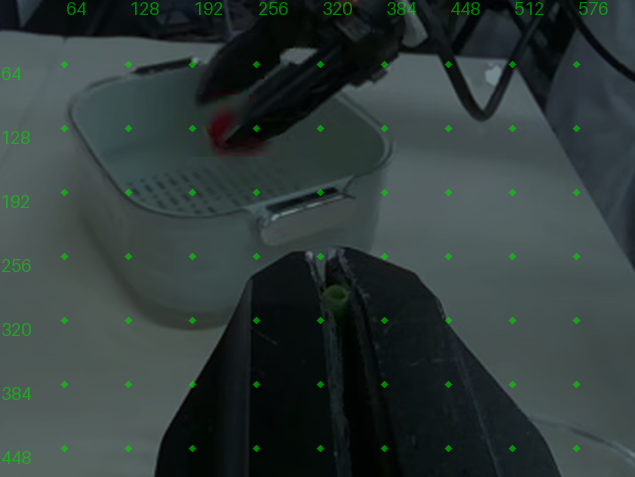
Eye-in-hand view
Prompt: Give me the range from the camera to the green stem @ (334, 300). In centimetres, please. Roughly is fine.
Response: 8 cm, roughly.

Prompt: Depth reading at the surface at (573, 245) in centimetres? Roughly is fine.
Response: 47 cm or so.

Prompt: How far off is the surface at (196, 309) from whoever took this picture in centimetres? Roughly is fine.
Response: Its depth is about 36 cm.

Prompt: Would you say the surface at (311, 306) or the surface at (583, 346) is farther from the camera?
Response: It would be the surface at (583, 346).

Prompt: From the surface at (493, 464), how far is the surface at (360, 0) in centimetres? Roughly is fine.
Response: Around 30 cm, point to point.

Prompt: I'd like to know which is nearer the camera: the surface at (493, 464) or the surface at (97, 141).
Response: the surface at (493, 464)

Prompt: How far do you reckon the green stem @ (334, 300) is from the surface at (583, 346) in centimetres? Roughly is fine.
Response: That's roughly 35 cm.

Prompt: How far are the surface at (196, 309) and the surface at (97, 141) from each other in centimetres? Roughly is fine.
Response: I'd say 12 cm.

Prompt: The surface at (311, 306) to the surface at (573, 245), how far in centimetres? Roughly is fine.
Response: Estimated: 42 cm.

